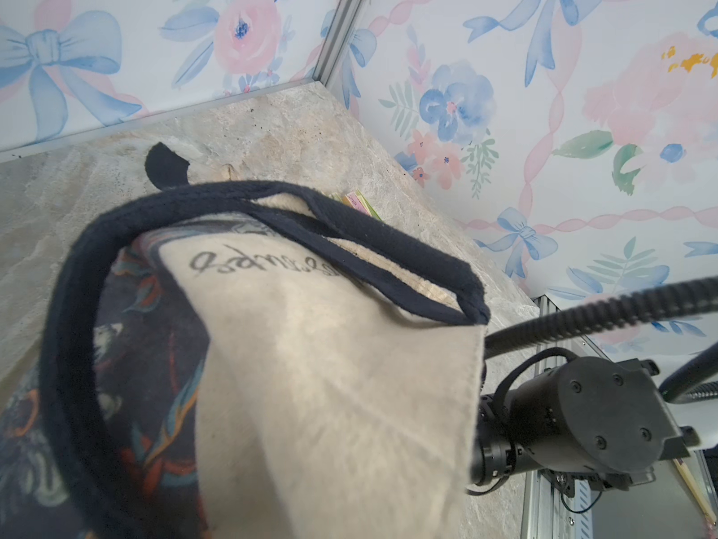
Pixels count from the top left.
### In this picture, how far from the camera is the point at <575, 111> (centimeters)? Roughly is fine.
I'd say 52 cm.

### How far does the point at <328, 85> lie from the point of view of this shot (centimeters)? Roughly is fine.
That's 70 cm.

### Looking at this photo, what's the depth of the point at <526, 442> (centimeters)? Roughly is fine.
Roughly 20 cm.

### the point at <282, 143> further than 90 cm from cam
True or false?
False.

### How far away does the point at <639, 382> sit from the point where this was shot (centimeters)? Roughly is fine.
Close to 17 cm.

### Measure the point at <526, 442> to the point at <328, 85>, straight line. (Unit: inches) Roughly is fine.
About 29 in apart.

